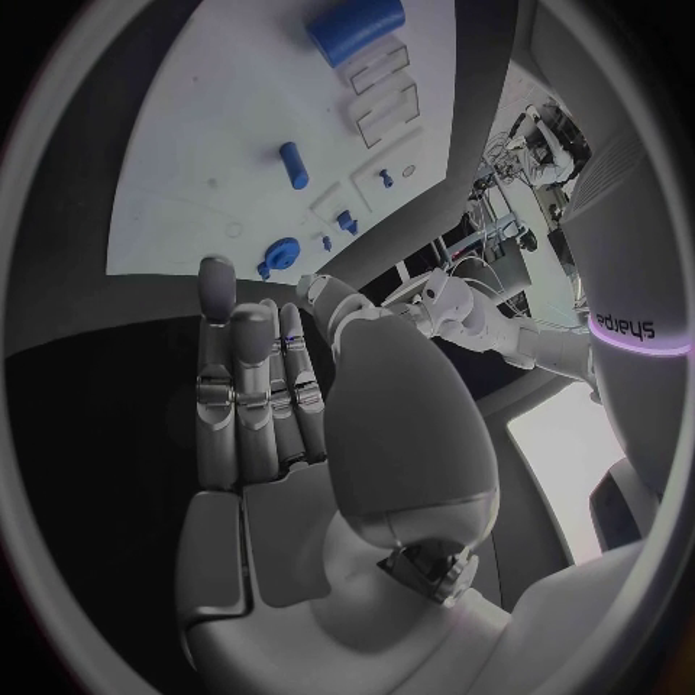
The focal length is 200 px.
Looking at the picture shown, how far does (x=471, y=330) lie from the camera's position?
39.1 cm

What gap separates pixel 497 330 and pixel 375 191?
0.397 m

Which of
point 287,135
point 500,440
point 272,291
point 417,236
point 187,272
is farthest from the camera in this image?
point 500,440

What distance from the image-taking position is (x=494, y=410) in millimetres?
2186

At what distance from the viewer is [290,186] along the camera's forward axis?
192 millimetres

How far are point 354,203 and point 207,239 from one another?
21.4cm

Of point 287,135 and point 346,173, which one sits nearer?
point 287,135

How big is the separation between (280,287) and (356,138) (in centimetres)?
31.3

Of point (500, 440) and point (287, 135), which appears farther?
point (500, 440)

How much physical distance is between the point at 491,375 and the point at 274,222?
3.172 meters

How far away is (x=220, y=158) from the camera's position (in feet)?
0.384

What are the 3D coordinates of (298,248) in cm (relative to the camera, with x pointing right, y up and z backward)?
(-7.4, 13.3, -30.6)

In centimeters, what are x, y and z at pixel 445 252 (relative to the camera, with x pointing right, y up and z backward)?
(72.3, 53.9, -121.1)

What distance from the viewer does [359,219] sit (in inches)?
12.75

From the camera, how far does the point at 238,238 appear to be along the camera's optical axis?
0.213m

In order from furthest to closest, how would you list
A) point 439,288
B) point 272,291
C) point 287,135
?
point 272,291
point 439,288
point 287,135

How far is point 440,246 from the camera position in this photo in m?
1.227

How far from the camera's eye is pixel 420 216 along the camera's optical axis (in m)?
0.433

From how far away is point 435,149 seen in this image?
22.2 centimetres

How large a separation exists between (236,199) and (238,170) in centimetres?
3.0

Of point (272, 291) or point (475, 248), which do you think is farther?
point (475, 248)

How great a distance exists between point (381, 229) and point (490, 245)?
55.58 inches

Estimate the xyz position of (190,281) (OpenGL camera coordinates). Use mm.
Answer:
(-229, 79, -233)
